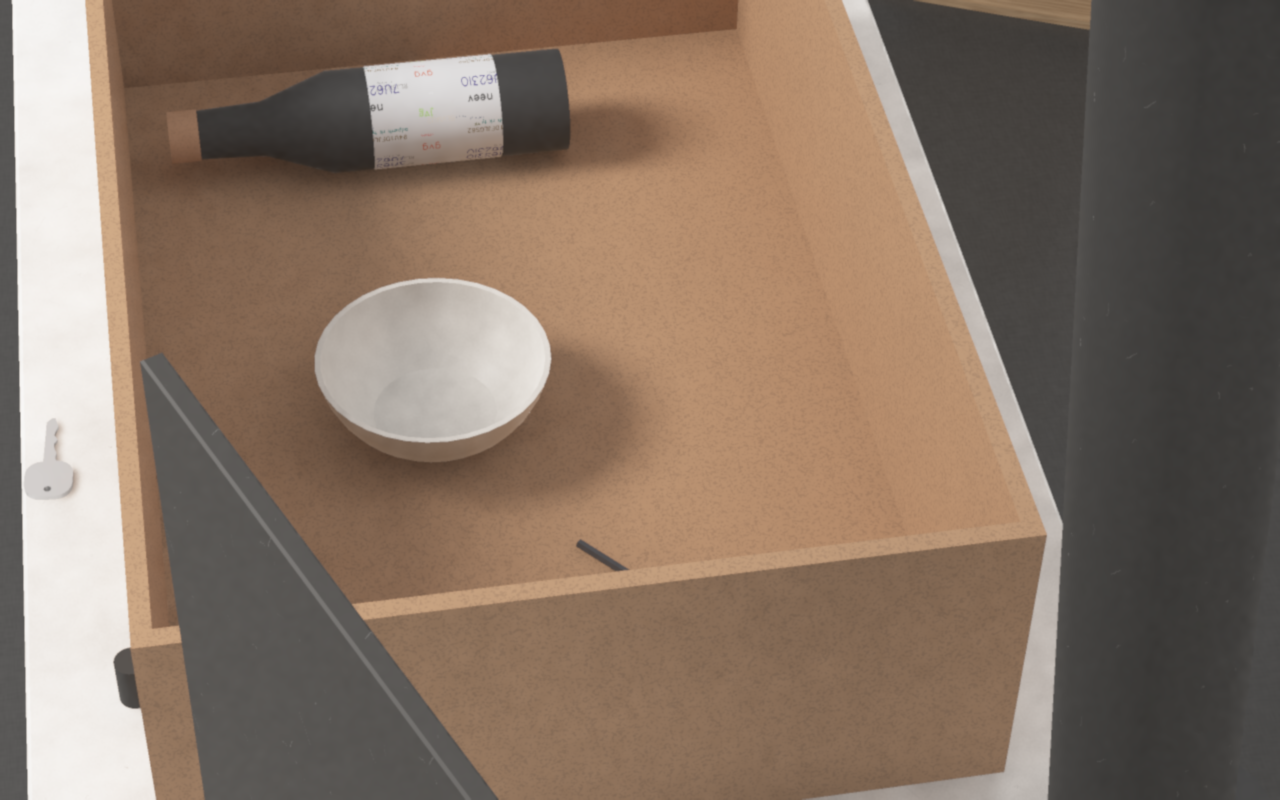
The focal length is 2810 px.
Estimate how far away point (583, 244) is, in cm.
161.7
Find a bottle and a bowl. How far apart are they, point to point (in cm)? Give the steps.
Bottle: at (392, 115), depth ≈ 161.8 cm
Bowl: at (433, 368), depth ≈ 153.5 cm
Difference in the image plane ≈ 15.0 cm
Depth difference = 161.8 - 153.5 = 8.3 cm
Distance = sqrt(difference in the image plane^2 + depth difference^2) = sqrt(15.0^2 + 8.3^2) = 17.1 cm
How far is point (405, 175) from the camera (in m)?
1.657
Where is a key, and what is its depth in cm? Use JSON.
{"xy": [49, 471], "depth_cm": 148.1}
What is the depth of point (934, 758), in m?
1.338
